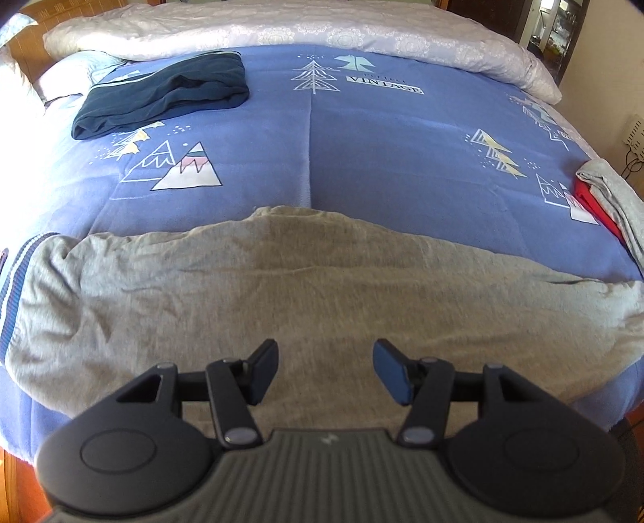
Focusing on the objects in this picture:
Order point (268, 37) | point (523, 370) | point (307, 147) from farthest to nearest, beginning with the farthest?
point (268, 37) > point (307, 147) > point (523, 370)

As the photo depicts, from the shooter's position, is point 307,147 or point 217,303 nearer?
point 217,303

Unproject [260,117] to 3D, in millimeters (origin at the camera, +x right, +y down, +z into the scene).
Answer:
(-104, -238, 394)

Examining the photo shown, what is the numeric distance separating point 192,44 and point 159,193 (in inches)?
26.50

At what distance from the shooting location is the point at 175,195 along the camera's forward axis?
0.288 metres

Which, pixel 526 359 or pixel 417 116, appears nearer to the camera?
pixel 526 359

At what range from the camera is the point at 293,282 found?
21.4 centimetres

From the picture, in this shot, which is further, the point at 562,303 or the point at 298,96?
the point at 298,96

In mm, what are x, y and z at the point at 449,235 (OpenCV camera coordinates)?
(123, -43, 292)

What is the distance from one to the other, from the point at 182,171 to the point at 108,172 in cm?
12.5

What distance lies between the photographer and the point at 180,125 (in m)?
0.374

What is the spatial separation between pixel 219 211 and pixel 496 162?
413mm

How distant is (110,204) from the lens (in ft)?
0.899

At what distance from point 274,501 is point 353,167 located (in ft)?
1.118

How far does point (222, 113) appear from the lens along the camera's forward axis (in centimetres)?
39.8

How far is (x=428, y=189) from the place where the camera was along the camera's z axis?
1.085ft

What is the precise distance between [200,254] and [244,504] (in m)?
0.195

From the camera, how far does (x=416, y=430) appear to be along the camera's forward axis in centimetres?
6.1

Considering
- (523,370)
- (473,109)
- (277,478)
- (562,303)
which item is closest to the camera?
(277,478)

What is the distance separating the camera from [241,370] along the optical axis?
0.100 m

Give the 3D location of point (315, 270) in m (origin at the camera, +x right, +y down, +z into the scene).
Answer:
(-0.011, -0.005, 0.223)

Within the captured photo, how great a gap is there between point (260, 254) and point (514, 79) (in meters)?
1.046

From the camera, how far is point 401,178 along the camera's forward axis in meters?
0.335
